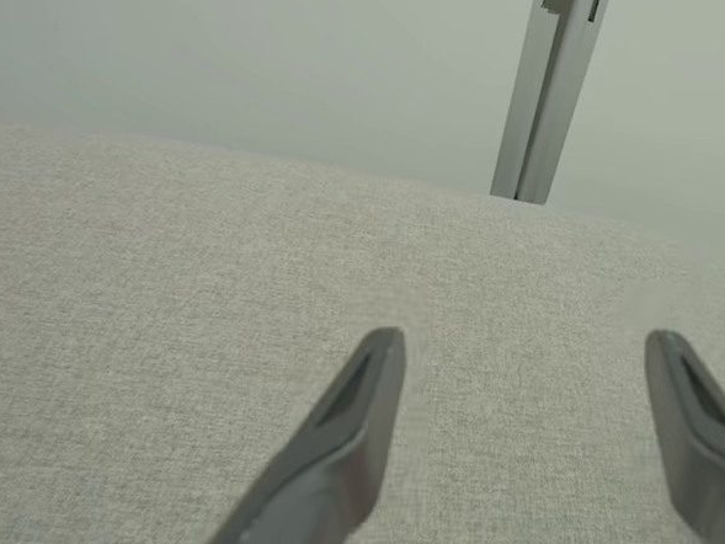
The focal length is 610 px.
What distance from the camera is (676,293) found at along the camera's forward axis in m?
0.340

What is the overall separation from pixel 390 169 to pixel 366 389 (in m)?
0.674

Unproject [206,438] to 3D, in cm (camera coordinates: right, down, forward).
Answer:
(-5.4, 6.0, 22.7)

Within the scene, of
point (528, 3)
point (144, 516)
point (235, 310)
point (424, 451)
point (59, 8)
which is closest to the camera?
point (144, 516)

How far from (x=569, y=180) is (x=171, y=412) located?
0.626m

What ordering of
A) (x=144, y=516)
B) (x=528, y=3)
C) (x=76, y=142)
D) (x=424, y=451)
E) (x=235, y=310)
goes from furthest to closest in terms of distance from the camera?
(x=528, y=3) > (x=76, y=142) > (x=235, y=310) > (x=424, y=451) > (x=144, y=516)

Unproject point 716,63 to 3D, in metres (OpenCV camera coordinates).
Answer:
(0.409, -0.249, 0.642)

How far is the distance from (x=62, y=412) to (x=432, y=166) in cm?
57.1

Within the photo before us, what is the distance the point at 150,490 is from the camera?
210 millimetres

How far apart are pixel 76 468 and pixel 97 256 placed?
12.7 centimetres

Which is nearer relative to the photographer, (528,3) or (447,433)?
(447,433)

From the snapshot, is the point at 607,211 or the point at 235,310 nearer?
the point at 235,310

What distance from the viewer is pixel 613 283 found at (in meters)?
0.342

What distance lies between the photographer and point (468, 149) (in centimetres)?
72.9

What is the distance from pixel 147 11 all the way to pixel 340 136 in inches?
8.77

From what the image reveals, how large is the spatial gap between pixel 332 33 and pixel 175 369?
0.514m

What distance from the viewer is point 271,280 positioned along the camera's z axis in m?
0.310

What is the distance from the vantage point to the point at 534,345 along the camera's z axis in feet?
0.923

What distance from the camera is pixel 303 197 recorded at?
1.310 ft

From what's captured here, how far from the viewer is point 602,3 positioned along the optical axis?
630 mm

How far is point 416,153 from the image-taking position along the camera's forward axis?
0.736m

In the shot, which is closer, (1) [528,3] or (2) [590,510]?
(2) [590,510]

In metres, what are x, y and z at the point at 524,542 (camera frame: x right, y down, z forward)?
(0.055, 0.094, 0.196)
